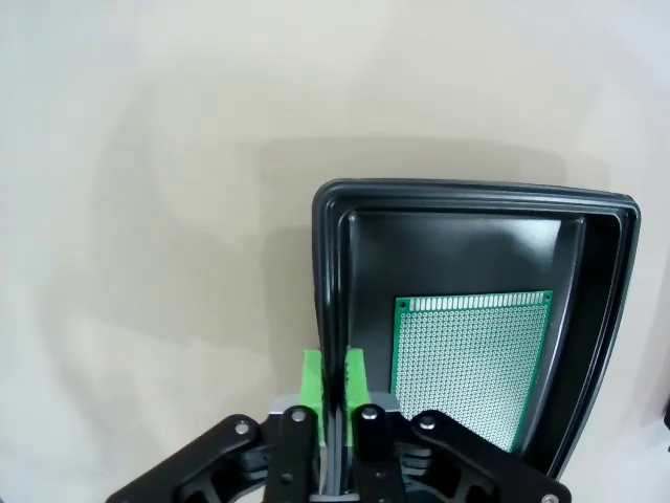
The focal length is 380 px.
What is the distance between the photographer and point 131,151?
5.59 inches

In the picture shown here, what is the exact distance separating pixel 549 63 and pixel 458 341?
0.14 metres

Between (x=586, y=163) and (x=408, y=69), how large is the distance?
0.10m

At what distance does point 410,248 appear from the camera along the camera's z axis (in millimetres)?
148

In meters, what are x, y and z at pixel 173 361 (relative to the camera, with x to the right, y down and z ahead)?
(-0.079, 0.051, 0.167)

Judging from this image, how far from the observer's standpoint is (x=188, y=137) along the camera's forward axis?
0.467 ft

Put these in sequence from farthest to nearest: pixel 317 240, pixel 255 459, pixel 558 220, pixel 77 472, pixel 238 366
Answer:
pixel 77 472 > pixel 238 366 > pixel 558 220 > pixel 317 240 > pixel 255 459

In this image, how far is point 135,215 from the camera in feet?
0.49

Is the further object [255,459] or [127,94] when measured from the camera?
[127,94]

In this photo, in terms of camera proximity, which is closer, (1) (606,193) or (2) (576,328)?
(1) (606,193)

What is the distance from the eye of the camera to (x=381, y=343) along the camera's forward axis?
0.520ft

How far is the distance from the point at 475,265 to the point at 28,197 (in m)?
0.22

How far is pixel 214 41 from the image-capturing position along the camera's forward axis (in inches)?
5.22

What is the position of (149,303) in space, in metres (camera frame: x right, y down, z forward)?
(-0.087, 0.022, 0.159)

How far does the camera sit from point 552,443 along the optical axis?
165 millimetres

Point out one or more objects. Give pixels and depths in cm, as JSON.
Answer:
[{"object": "BCB", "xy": [472, 361], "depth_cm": 16.2}]

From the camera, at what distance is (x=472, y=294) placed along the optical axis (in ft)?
0.51

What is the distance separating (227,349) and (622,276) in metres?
0.18
